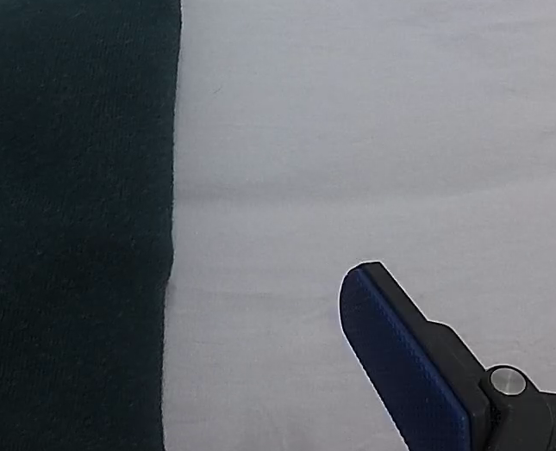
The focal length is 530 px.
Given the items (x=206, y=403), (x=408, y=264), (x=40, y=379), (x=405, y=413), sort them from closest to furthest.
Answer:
(x=405, y=413) < (x=40, y=379) < (x=206, y=403) < (x=408, y=264)

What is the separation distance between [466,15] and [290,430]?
0.278 meters

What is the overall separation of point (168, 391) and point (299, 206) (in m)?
0.099

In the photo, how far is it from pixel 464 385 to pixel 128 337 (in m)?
0.122

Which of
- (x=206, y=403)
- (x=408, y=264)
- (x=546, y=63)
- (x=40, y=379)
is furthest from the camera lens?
(x=546, y=63)

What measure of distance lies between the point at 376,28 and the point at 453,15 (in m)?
0.065

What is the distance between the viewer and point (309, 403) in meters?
0.201

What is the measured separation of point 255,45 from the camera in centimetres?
28.7

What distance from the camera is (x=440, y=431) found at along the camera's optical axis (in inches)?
3.33

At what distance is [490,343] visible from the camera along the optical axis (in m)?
0.223

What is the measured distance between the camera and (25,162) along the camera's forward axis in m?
0.179

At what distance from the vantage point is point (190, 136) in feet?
0.823

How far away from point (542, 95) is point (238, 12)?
0.199m

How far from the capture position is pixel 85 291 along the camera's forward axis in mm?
173

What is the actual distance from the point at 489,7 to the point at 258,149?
0.701ft

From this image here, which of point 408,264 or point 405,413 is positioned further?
point 408,264

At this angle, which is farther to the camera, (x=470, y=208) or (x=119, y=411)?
(x=470, y=208)

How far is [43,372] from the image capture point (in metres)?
0.160

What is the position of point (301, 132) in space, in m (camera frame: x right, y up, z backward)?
(0.012, 0.045, -0.262)

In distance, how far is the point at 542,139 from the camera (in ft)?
0.926

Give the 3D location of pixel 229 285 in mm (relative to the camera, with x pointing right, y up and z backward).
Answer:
(-19, -25, -219)

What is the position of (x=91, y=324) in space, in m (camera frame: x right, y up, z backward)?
(-0.060, -0.035, -0.171)
